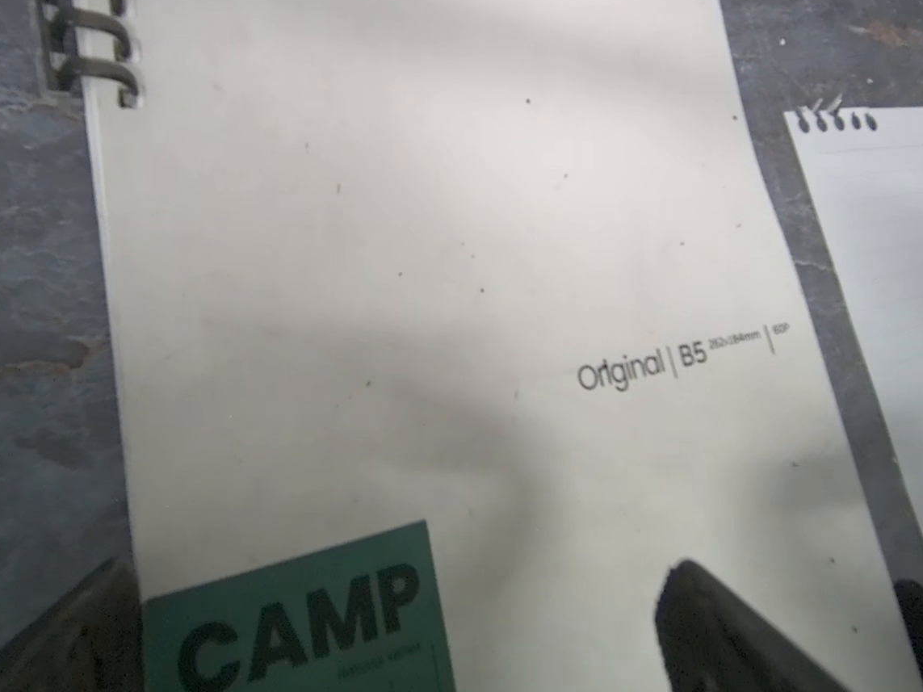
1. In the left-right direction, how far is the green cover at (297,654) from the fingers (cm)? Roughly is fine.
left 2 centimeters
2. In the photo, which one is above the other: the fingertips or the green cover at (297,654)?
the fingertips
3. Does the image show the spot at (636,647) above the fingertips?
no
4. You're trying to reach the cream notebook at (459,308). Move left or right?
right
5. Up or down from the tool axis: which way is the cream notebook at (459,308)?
up
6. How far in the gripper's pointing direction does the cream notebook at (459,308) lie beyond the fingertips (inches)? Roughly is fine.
~2 inches
